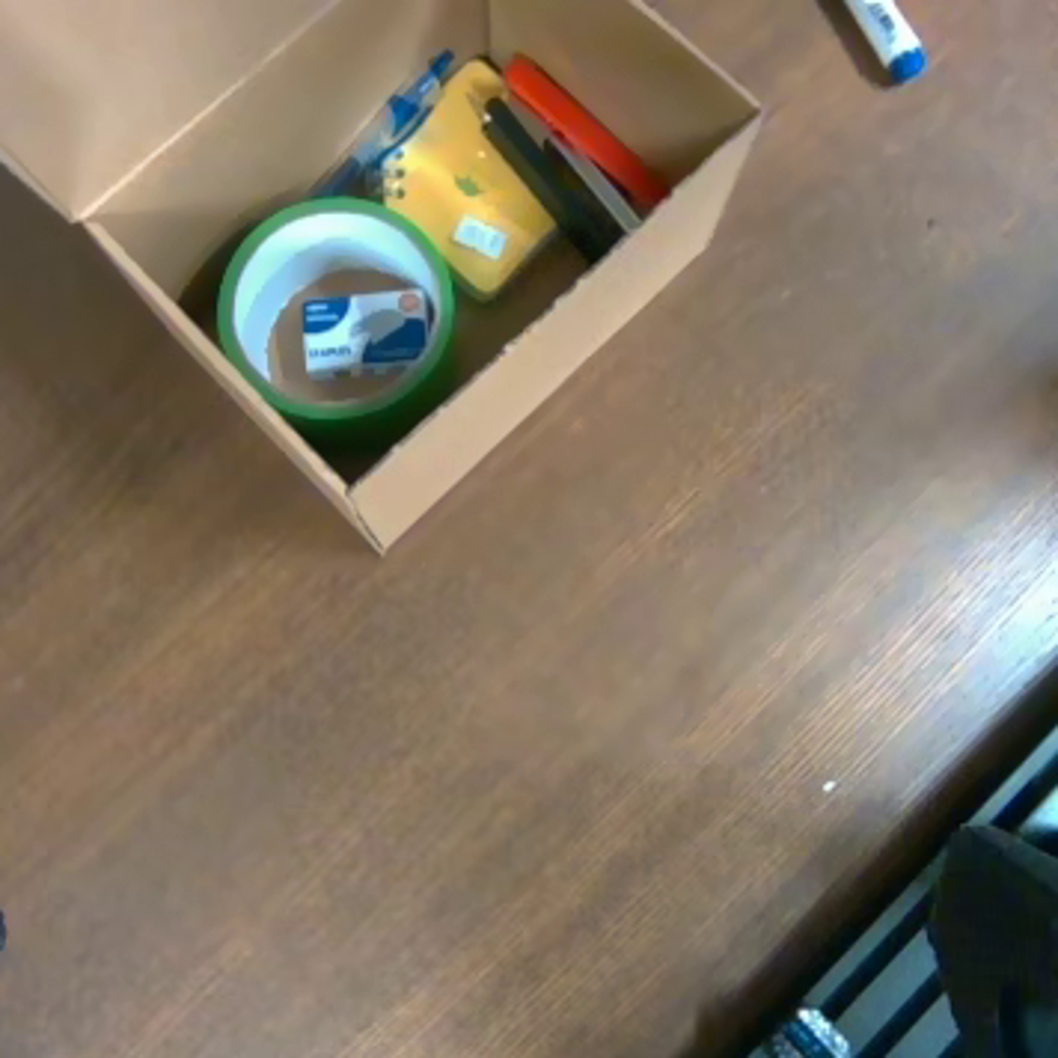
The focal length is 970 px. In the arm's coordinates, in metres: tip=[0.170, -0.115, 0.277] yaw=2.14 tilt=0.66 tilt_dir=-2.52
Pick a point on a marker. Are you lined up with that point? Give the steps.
Marker: at (901, 60)
Spot straight below the gripper: (501, 768)
Gap right in the image ≈ 0.173 m
Gap up in the image ≈ 0.302 m
Image right, in the arm's axes = (cos(yaw), sin(yaw)) = (cos(2.14), sin(2.14)) = (-0.539, 0.842)
Image up, in the arm's axes = (-sin(yaw), cos(yaw)) = (-0.842, -0.539)
Move = gap right × image right + gap up × image up = 0.173 × (-0.539, 0.842) + 0.302 × (-0.842, -0.539) = (-0.348, -0.017) m
Target = tip + move = (0.170, -0.115) + (-0.348, -0.017) = (-0.178, -0.132) m
Distance to move = √((-0.348)² + (-0.017)²) = 0.348 m
Lined up (within 0.02 m)? 0.348 ≥ 0.02, so no
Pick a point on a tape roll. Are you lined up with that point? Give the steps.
Tape roll: at (334, 236)
Spot straight below the gripper: (501, 768)
Gap right in the image ≈ -0.067 m
Gap up in the image ≈ 0.207 m
Image right, in the arm's axes = (cos(yaw), sin(yaw)) = (cos(2.14), sin(2.14)) = (-0.539, 0.842)
Image up, in the arm's axes = (-sin(yaw), cos(yaw)) = (-0.842, -0.539)
Move = gap right × image right + gap up × image up = -0.067 × (-0.539, 0.842) + 0.207 × (-0.842, -0.539) = (-0.138, -0.168) m
Target = tip + move = (0.170, -0.115) + (-0.138, -0.168) = (0.032, -0.283) m
Distance to move = √((-0.138)² + (-0.168)²) = 0.217 m
Lined up (within 0.02 m)? 0.217 ≥ 0.02, so no
